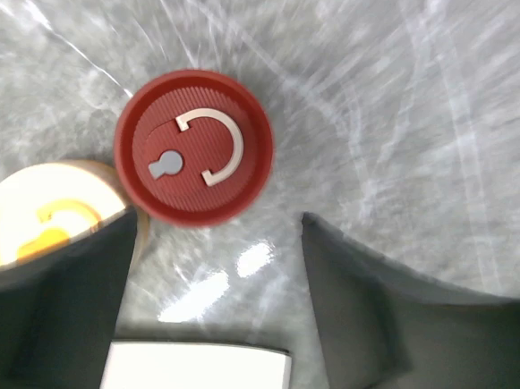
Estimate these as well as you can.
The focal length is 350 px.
The real-world width of the red lid is close to 4.4 inches.
Looking through the camera, the red lid is about 10.0 inches away.
